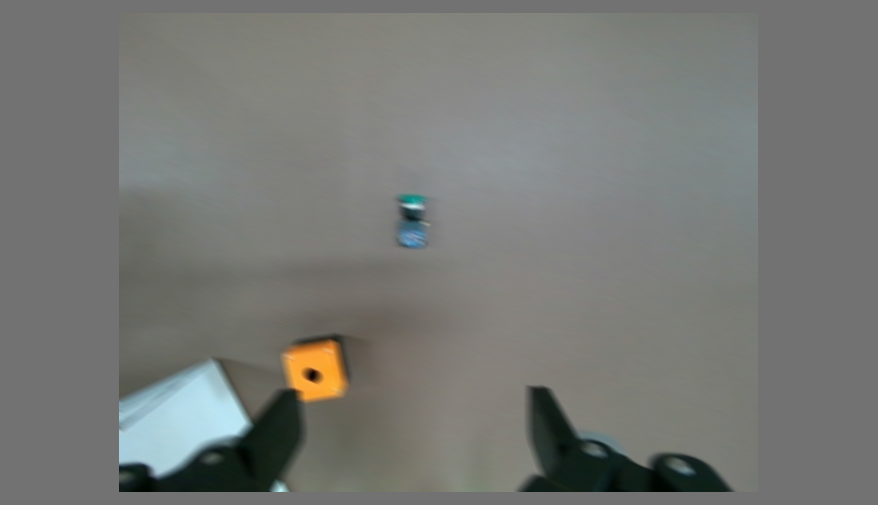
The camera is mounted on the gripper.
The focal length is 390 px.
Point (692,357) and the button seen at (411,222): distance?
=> 53.0 cm
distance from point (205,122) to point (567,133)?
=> 55.7 cm
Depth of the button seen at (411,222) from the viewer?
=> 58.6 cm
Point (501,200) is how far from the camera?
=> 60.9 cm
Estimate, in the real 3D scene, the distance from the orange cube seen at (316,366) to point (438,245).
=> 26.5 cm
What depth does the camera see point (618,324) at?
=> 64.3 cm
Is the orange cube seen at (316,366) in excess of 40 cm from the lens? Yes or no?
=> Yes
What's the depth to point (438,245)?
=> 61.9 cm
